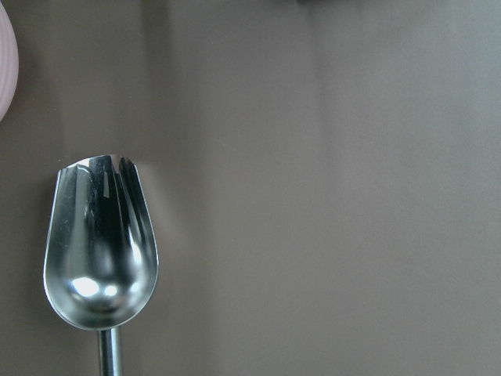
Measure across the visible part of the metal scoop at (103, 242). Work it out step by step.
Actual size ≈ 14.7 cm
Endpoints: (93, 330), (114, 156)
Size in pixels = √((114 − 93)² + (330 − 156)²) = 175 px
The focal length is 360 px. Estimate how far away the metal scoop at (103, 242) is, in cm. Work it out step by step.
Distance from the camera = focal length × actual size / size in pixels = 360 × 14.7 / 175 = 30.2 cm
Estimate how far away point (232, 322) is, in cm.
33.8
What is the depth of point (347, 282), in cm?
33.3
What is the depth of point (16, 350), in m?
0.35
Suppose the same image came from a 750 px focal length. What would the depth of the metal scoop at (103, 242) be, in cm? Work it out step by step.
Distance from the camera = focal length × actual size / size in pixels = 750 × 14.7 / 175 = 63.0 cm
